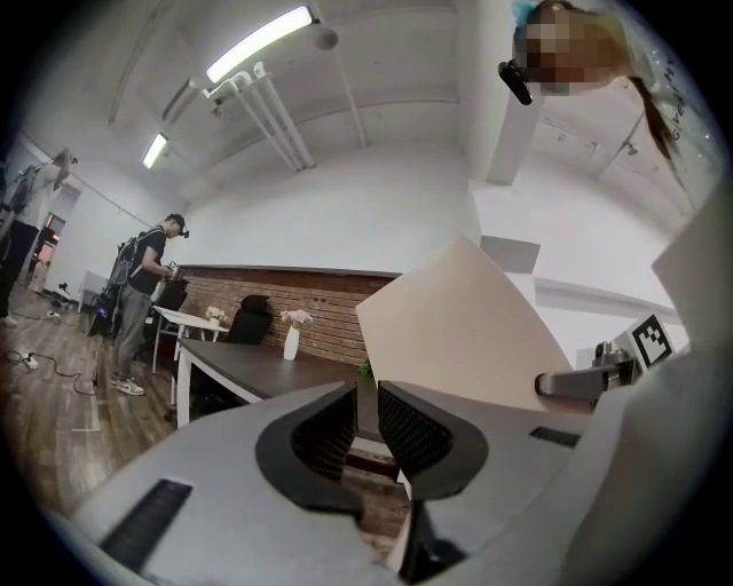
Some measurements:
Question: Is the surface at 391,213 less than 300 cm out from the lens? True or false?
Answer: true

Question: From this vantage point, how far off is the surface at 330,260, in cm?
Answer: 136 cm

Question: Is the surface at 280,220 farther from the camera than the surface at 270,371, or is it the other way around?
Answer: the surface at 280,220

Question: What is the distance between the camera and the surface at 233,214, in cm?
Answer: 203 cm

